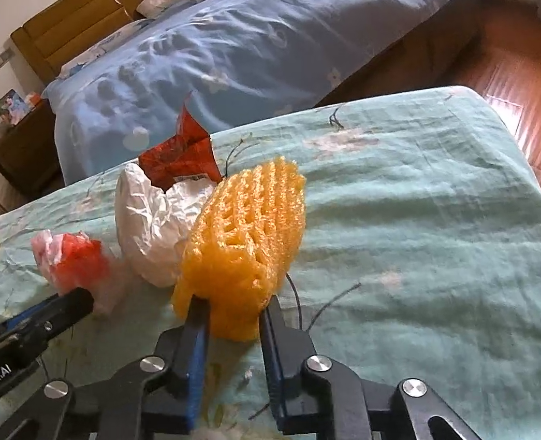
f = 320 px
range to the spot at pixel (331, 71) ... 568 millimetres
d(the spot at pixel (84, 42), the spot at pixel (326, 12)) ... 2056 millimetres
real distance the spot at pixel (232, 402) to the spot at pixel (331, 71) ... 592 millimetres
